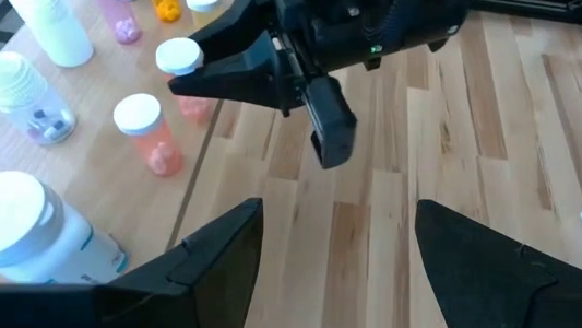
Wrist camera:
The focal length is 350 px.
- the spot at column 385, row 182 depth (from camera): 42 cm
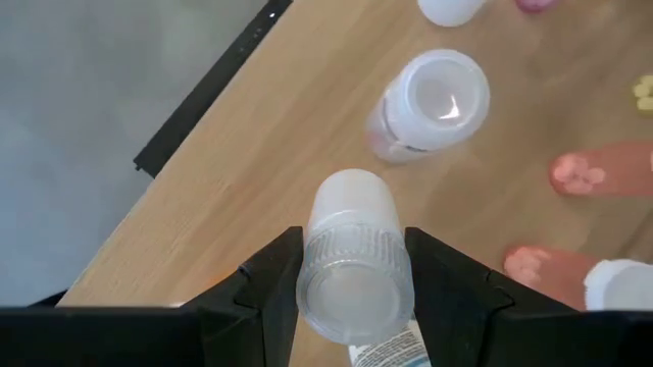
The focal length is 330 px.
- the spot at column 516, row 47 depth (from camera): 17 cm
